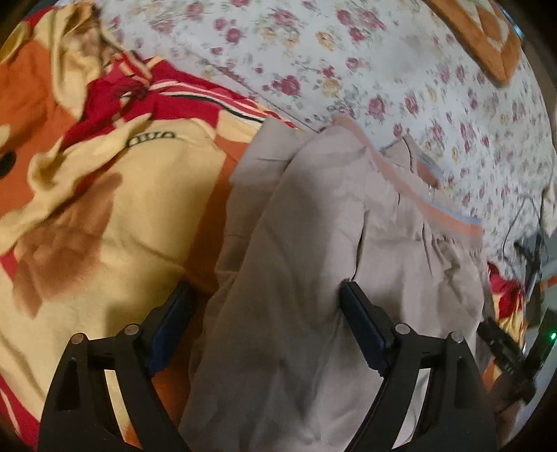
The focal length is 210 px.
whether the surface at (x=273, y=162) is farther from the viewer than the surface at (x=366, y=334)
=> Yes.
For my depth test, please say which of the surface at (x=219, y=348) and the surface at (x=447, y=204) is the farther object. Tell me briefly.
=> The surface at (x=447, y=204) is deeper.
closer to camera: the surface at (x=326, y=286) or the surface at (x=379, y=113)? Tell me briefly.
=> Looks like the surface at (x=326, y=286).
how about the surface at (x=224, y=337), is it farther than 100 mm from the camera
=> No.
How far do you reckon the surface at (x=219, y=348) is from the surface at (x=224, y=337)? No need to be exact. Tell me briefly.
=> approx 6 mm
